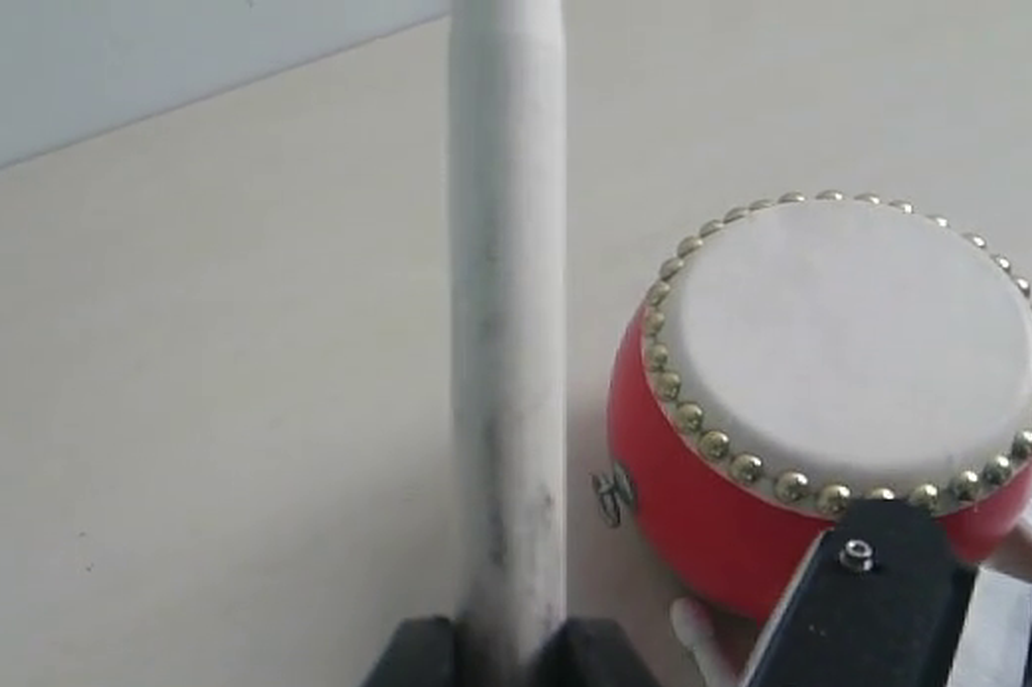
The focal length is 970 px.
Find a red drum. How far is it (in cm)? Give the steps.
Pixel: (826, 351)
Opposite edges: (758, 619), (897, 202)
Span in the image = √((897 - 758)² + (619 - 202)²) = 440 px
True span ≈ 14.2 cm
Depth = focal length × true span / span in the image = 970 × 14.2 / 440 = 31.3 cm
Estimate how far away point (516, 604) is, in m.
0.11
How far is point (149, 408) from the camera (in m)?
0.42
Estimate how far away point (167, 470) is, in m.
0.41
